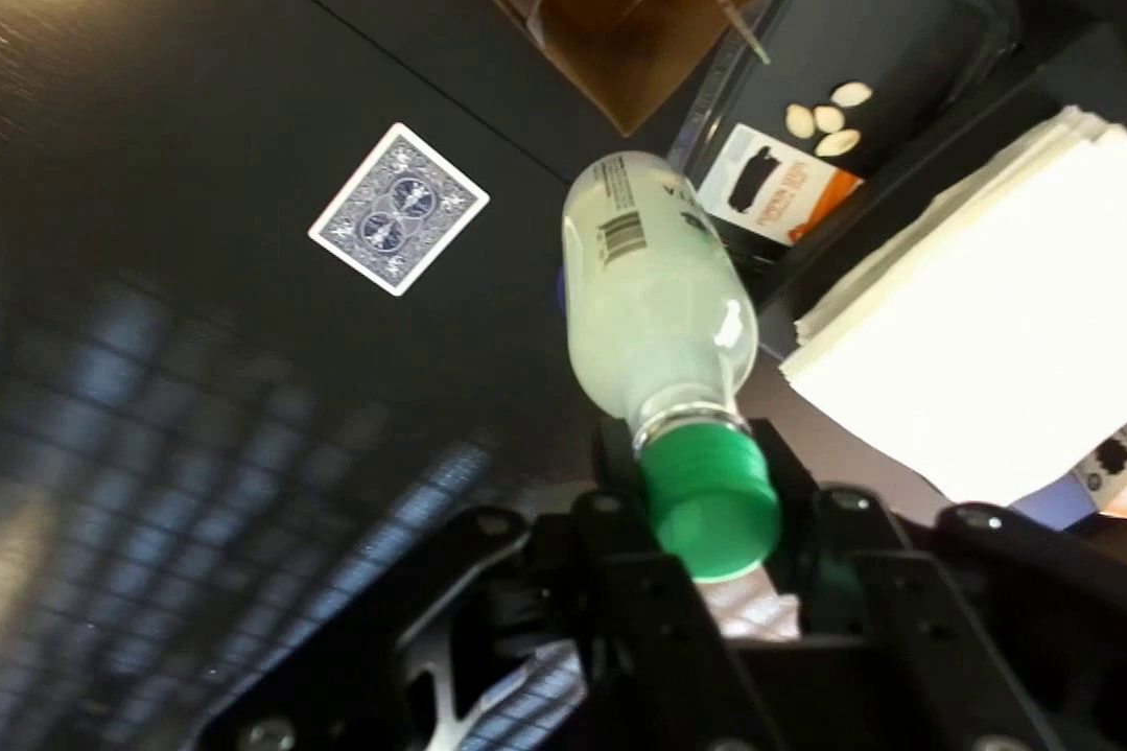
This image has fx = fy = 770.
* **the playing card seen at (x=407, y=201) z distance from camera:** 16.5 inches
* **depth to the white bottle seen at (x=663, y=329):** 7.3 inches
* **the playing card seen at (x=407, y=201) width estimate:** 2.5 inches
